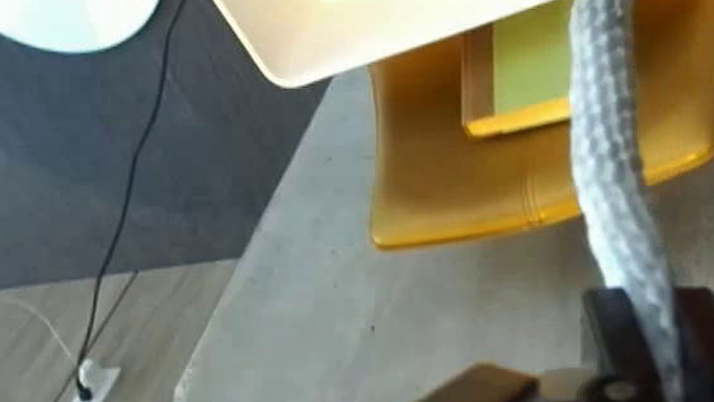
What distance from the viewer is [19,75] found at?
7.109 ft

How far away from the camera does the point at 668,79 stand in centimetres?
82.2

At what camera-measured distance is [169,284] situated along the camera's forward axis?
2.402 meters

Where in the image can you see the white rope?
(605, 92)

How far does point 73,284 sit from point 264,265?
1.488 metres

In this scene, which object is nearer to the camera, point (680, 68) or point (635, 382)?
point (635, 382)

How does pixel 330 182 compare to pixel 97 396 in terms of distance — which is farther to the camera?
pixel 97 396

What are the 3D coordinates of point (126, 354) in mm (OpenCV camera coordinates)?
(-526, 358, 2248)

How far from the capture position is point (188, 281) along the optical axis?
2.382 metres

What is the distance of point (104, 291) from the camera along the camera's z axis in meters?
2.493

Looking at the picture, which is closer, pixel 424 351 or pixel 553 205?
pixel 553 205

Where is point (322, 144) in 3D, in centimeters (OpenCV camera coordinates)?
(-4.9, -8.3, 142.0)

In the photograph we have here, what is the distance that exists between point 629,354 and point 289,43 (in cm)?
86.0

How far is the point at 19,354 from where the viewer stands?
95.30 inches

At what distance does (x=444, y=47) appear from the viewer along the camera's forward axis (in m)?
1.024

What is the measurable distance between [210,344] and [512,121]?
1.571 feet

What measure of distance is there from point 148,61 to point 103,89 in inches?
5.66

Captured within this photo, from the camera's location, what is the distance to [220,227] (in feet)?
7.571
